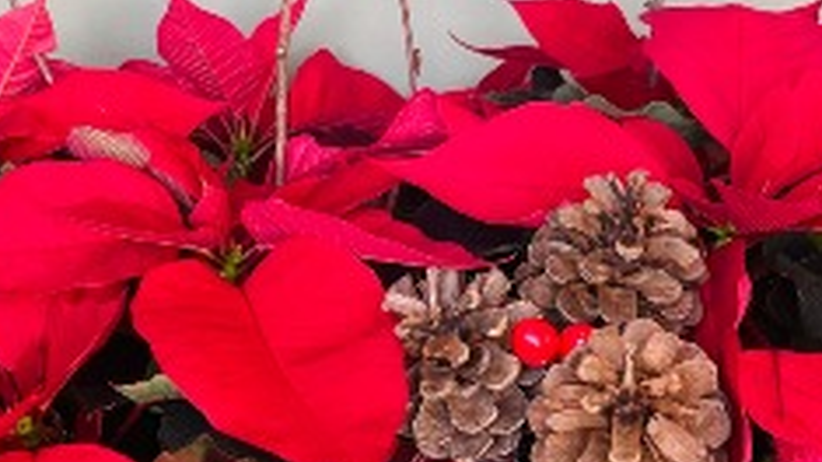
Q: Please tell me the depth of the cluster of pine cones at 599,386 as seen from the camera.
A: approx. 92.8 cm
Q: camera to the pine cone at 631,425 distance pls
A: approx. 92.5 cm
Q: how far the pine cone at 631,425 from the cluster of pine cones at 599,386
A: approx. 1.6 cm
